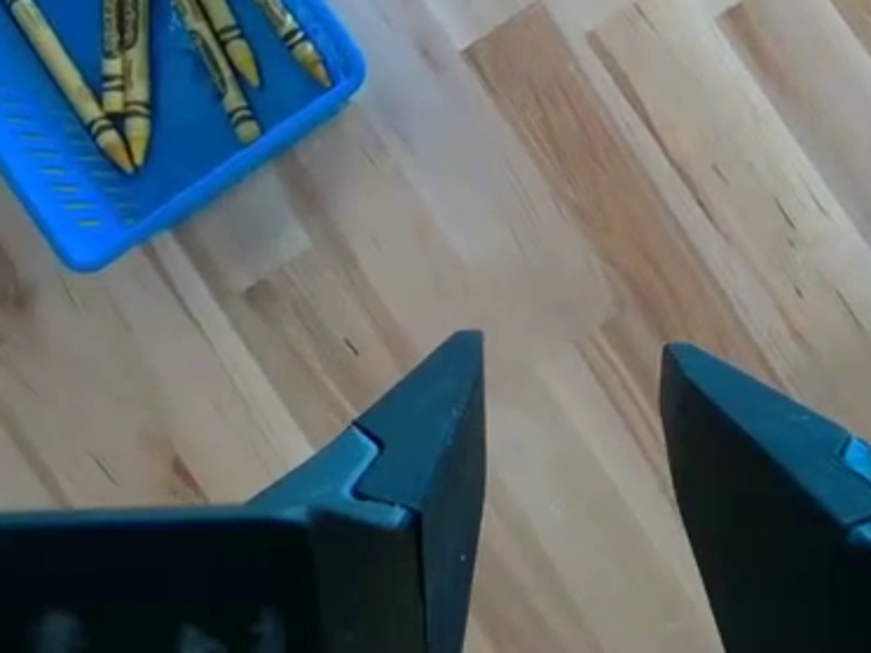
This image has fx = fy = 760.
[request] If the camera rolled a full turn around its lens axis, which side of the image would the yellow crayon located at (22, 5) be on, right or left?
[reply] left
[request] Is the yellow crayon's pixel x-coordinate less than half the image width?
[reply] yes
